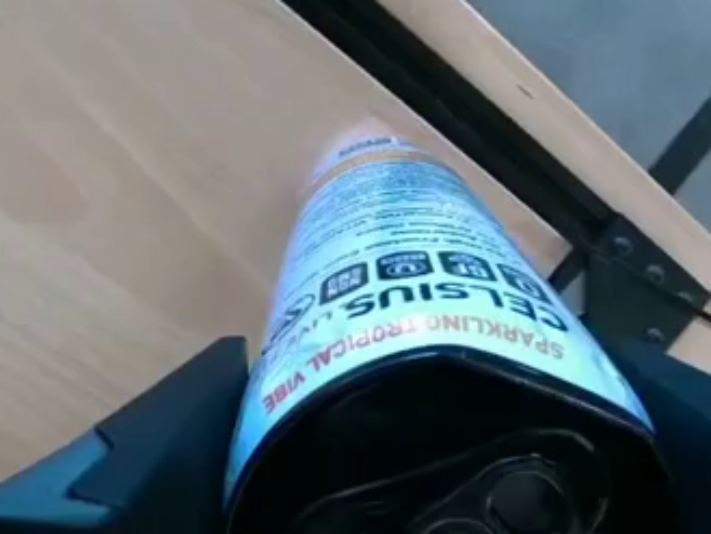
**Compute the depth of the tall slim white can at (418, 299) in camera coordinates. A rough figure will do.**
8 centimetres.

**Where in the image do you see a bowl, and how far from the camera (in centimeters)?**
I can't tell, because I don't see any bowl.

